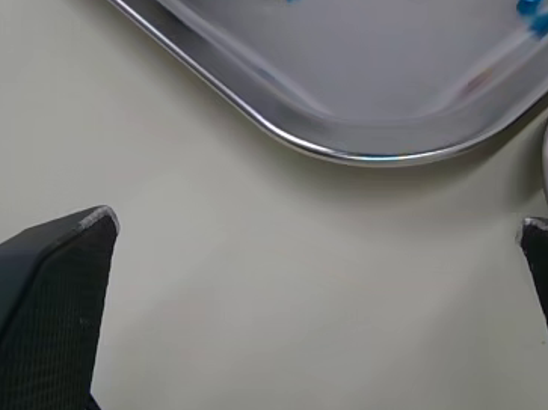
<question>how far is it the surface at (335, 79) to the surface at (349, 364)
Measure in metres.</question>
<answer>0.096</answer>
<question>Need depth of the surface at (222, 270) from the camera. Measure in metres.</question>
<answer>0.164</answer>
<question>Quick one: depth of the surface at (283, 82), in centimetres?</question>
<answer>19.9</answer>
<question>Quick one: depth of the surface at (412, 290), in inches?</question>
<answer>6.0</answer>
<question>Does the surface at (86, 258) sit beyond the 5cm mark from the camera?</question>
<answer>yes</answer>
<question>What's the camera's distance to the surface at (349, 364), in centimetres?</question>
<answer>14.4</answer>
